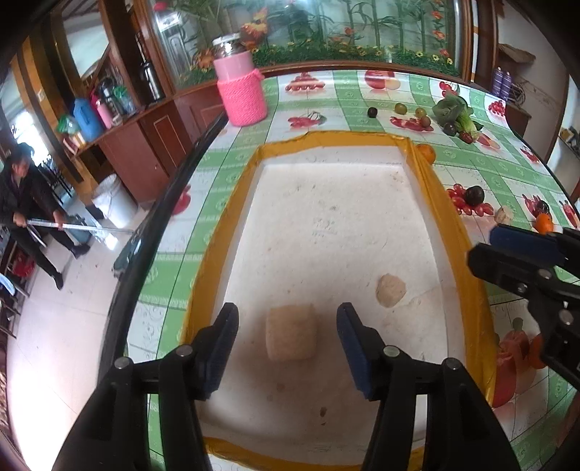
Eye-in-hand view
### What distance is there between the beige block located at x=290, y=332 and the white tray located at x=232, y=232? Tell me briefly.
Just about 4.2 inches.

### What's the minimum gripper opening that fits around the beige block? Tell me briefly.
Looks like 1.2 inches.

